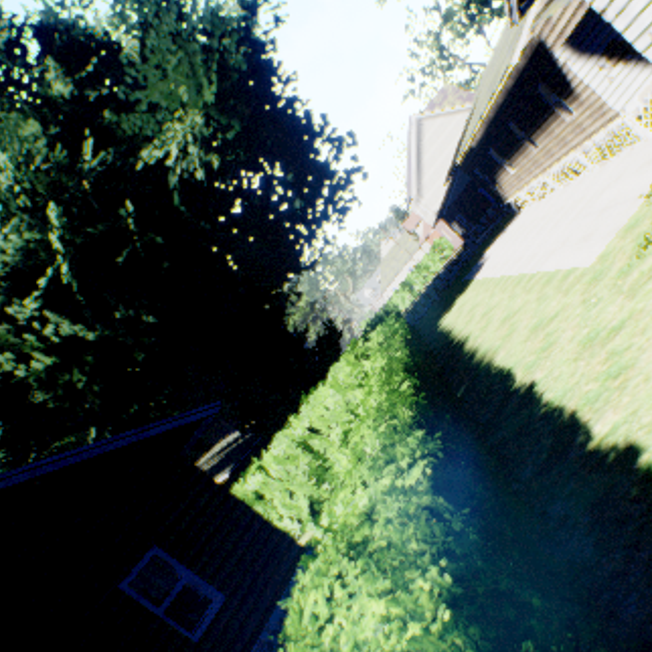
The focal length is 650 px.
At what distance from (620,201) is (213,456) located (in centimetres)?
3417

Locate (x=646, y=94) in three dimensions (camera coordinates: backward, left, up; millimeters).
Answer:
(-18577, -9425, 6736)

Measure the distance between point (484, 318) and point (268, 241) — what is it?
50.2 ft

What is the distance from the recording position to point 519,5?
11284 mm

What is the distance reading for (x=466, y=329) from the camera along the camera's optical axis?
23.7m

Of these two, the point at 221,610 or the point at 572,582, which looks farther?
the point at 221,610

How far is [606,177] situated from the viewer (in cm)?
2049

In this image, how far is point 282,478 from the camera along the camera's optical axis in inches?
861

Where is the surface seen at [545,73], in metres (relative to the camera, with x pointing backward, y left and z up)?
(-20.14, -6.88, 7.73)

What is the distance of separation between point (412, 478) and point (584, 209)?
678 inches

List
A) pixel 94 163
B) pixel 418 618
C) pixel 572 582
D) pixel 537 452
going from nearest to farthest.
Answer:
pixel 418 618 → pixel 572 582 → pixel 537 452 → pixel 94 163

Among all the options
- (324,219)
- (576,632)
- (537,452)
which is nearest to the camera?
(576,632)

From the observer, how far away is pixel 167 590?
1513 centimetres

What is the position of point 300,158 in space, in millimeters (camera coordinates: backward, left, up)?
(-34788, 1076, 8447)

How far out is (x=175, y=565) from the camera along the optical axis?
38.0 ft

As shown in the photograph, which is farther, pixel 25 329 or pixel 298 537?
pixel 25 329

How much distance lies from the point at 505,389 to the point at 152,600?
9672 mm

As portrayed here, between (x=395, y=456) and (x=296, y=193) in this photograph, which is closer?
(x=395, y=456)

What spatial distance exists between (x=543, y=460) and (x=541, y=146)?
65.3 feet

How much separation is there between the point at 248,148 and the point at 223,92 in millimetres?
9813

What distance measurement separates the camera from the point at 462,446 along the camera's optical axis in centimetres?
813

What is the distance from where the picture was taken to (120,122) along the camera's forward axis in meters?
34.7

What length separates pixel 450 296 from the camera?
38.5 meters
